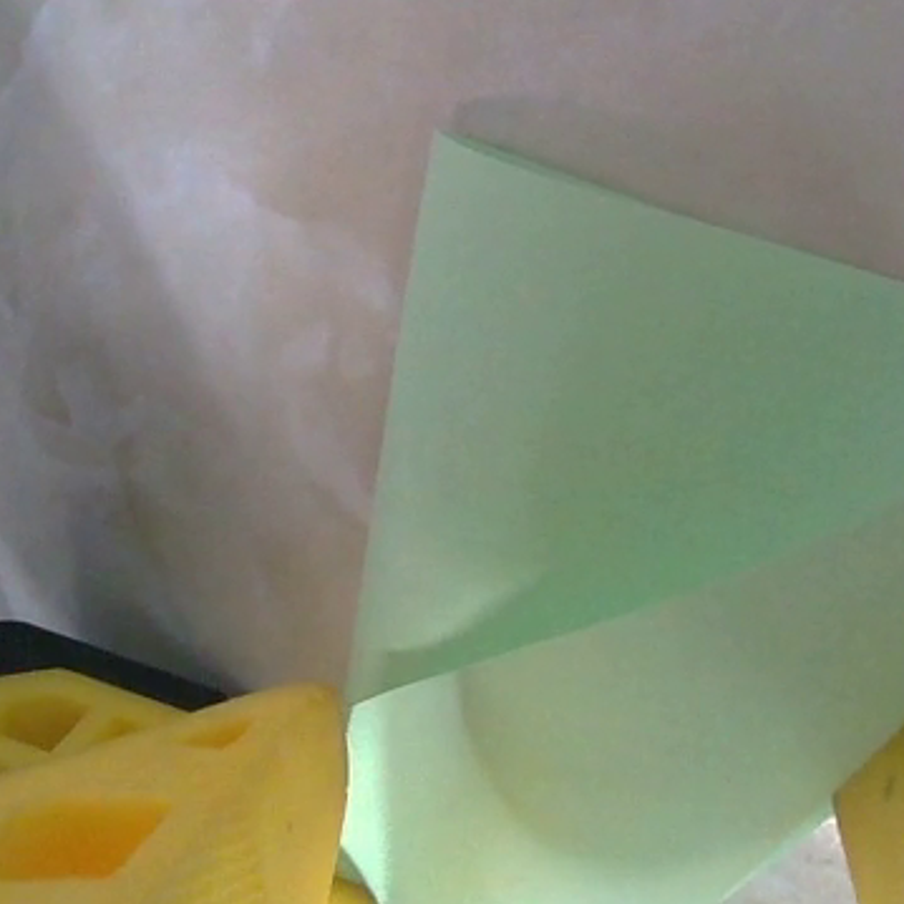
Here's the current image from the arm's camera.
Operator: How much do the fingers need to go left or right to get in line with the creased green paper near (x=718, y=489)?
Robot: Right by 1.0 cm
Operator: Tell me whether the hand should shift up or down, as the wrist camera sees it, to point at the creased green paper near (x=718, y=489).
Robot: Up
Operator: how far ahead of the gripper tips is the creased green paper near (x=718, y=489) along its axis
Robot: 0.8 cm
